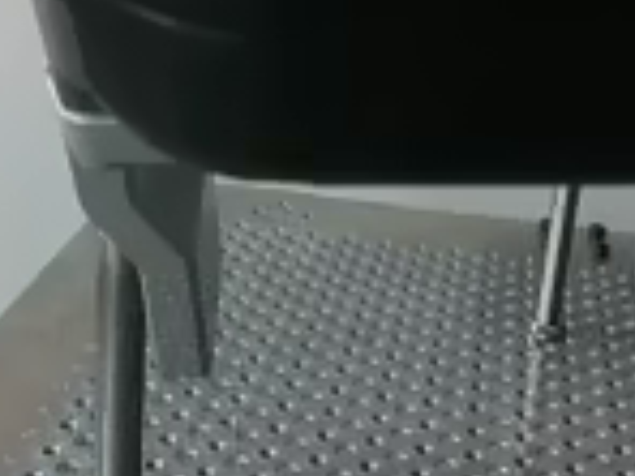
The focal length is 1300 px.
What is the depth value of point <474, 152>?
The depth is 3.7 inches.
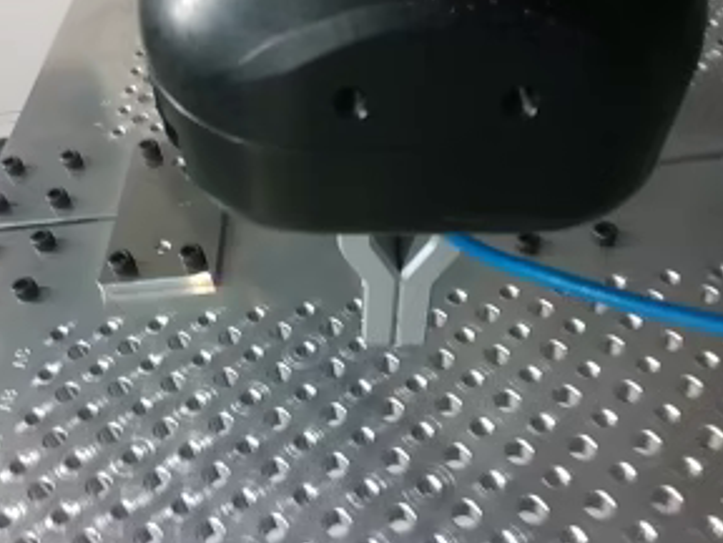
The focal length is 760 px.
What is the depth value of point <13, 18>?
The depth is 59.4 inches.
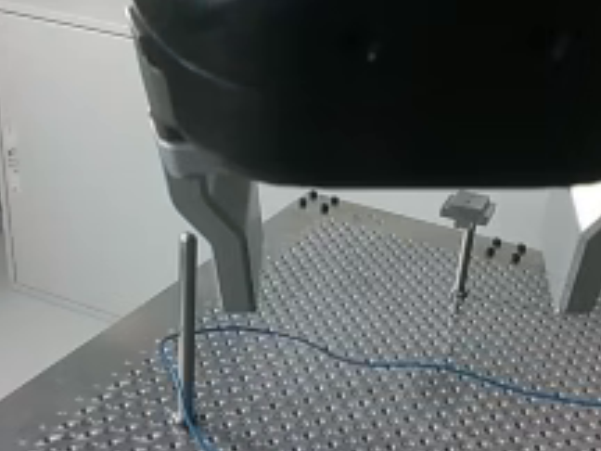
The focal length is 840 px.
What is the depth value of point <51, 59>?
The depth is 70.9 inches.
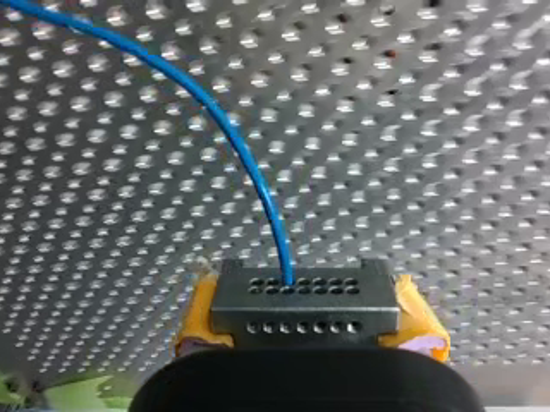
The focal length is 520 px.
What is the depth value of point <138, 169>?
The depth is 12.0 inches.
